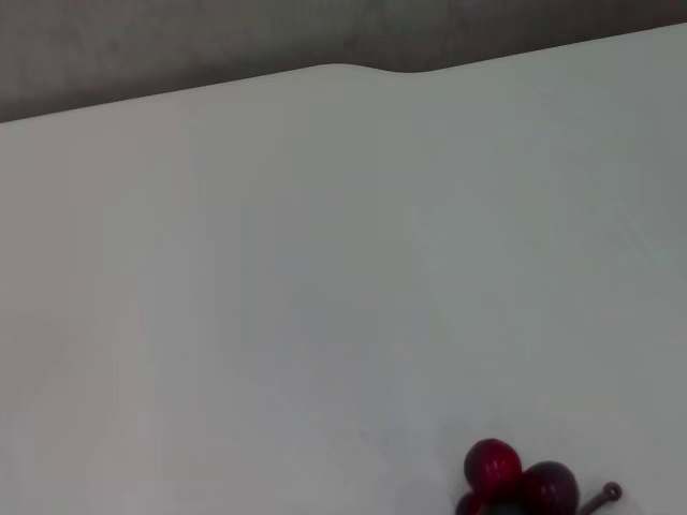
How far away does the point at [251, 293] sit from the point where this was shot?
=> Estimated at 32.9 cm.
I want to know how far the point at [35, 339] is from the point at [508, 253].
=> roughly 23.7 cm
Please report the distance between the lens and the point at [49, 79].
=> The point at [49, 79] sits about 37.2 cm away.
How far from the camera would you say the point at [546, 84] is?
=> Roughly 39.6 cm from the viewpoint.
what depth is the point at [415, 200] at
=> That's 35.4 cm.
Checking: how far is the point at [35, 339] from my camera right now?
=> Roughly 31.8 cm.
What's the z-distance of the point at [19, 378] from the camera?
=> I'd estimate 30.8 cm.
